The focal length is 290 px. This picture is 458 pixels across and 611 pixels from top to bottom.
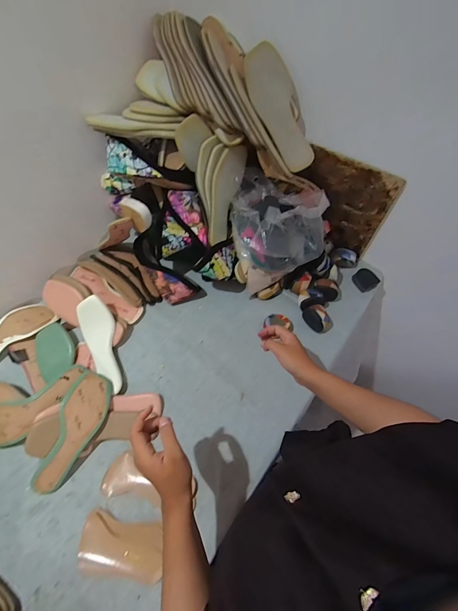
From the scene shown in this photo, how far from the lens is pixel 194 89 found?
55.9 centimetres

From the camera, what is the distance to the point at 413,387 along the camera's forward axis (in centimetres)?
107.2

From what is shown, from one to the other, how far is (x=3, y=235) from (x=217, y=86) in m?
0.526

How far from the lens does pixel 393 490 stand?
0.239 meters

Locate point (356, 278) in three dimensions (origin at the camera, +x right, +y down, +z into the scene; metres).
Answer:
(0.338, -0.071, 0.776)

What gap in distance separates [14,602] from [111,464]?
23.1 cm

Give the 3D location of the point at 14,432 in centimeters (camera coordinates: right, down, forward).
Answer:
(-43.0, 25.4, 58.7)

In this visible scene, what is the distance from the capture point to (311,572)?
21.0 cm

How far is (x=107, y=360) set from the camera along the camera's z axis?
66.2 centimetres

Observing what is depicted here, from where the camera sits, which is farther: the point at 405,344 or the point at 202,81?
the point at 405,344

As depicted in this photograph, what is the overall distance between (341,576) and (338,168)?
2.254 ft

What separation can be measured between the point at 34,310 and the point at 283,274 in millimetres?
630

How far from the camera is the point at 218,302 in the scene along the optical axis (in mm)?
756

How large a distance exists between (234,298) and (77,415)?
43.2 centimetres

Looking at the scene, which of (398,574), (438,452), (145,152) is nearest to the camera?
(398,574)

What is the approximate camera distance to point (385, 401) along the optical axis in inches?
17.60

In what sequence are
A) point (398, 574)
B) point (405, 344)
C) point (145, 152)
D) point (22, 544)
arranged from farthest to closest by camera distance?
1. point (405, 344)
2. point (145, 152)
3. point (22, 544)
4. point (398, 574)

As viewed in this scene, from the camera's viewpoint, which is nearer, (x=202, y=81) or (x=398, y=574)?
(x=398, y=574)

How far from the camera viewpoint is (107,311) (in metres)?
0.688

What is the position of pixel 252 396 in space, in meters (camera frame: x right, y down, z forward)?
(0.052, 0.198, 0.639)

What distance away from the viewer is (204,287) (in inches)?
30.74

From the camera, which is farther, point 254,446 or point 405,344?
point 405,344

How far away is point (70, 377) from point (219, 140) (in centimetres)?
59.7
